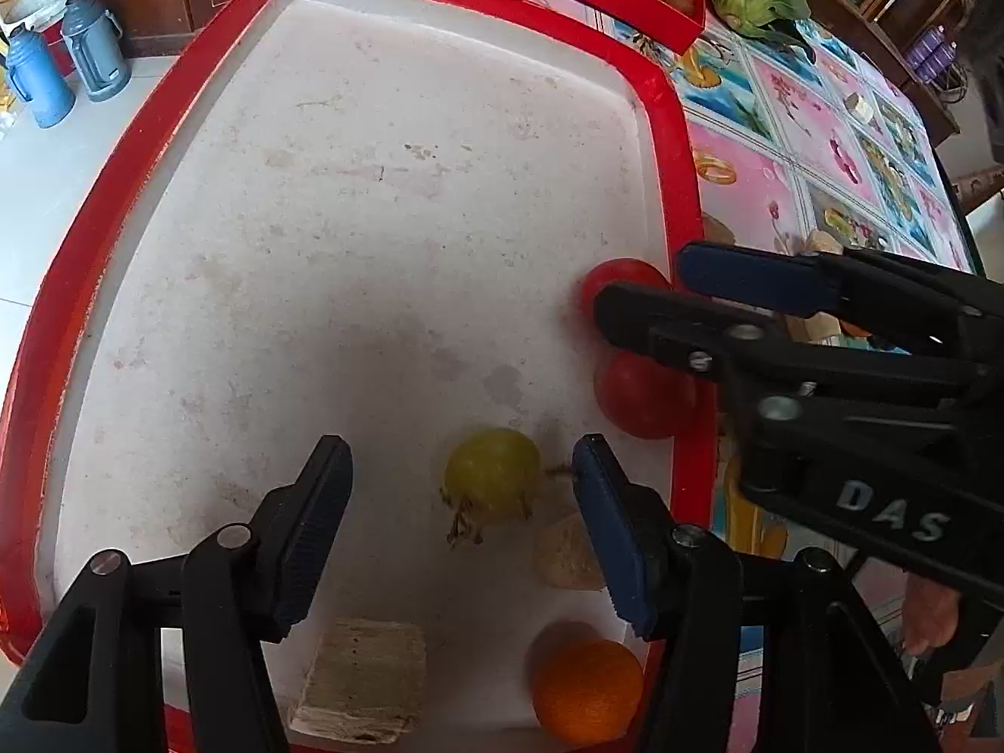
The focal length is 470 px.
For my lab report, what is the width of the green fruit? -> approx. 3.0 cm
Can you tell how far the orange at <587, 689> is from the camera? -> approx. 9.5 cm
